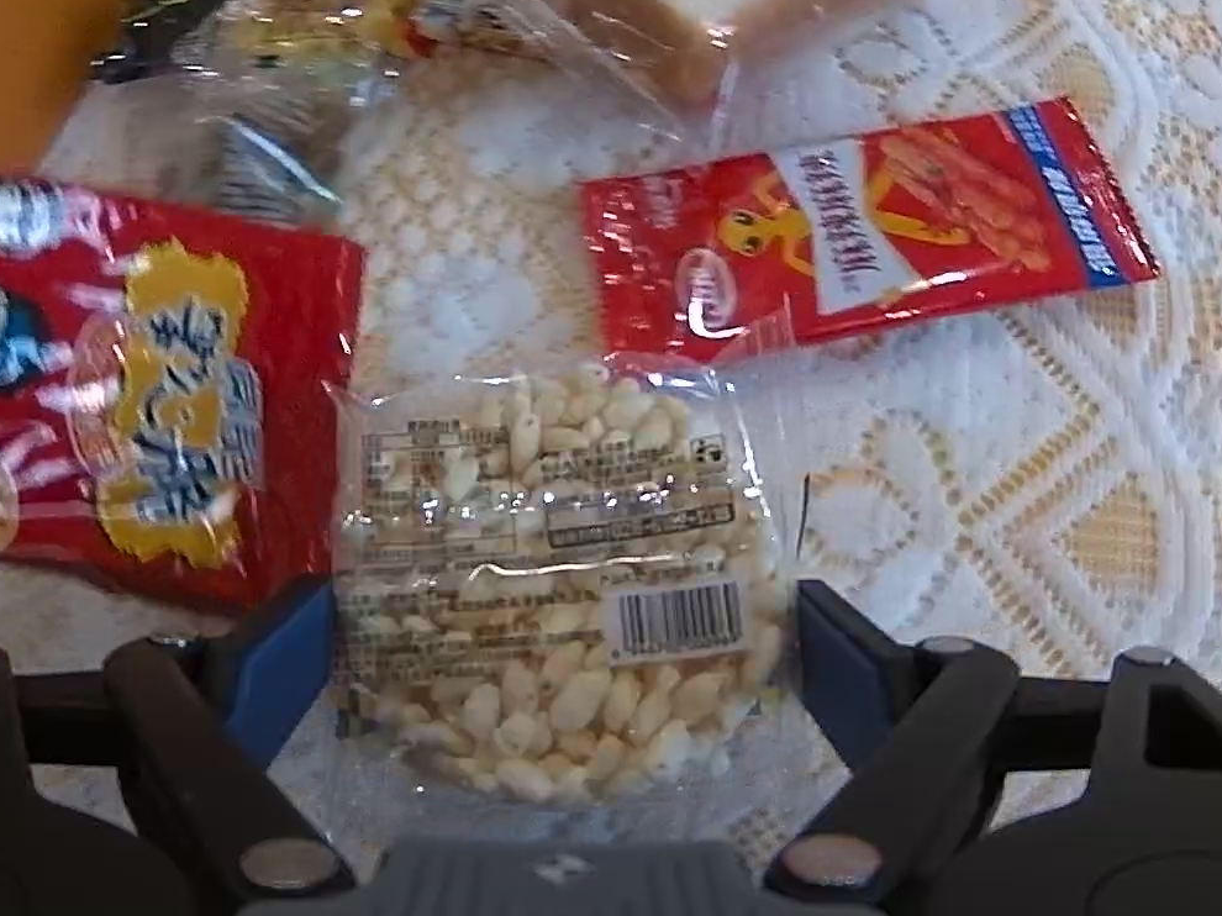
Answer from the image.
open gripper how much for the puffed-rice pack? (Unit: m) Reply in plain English.
=> Best guess: 0.064m.
Can you tell how far the red cartoon bag is from the camera? (Unit: m) Reply in plain English.
=> Approximately 0.166m.
Distance of the red cartoon bag at (131,396) relative to the puffed-rice pack at (561,578)? (Unit: m) Reply in plain English.
=> Looks like 0.096m.
what depth is the puffed-rice pack at
(Unit: m) Reply in plain English.
=> Somewhere near 0.127m.
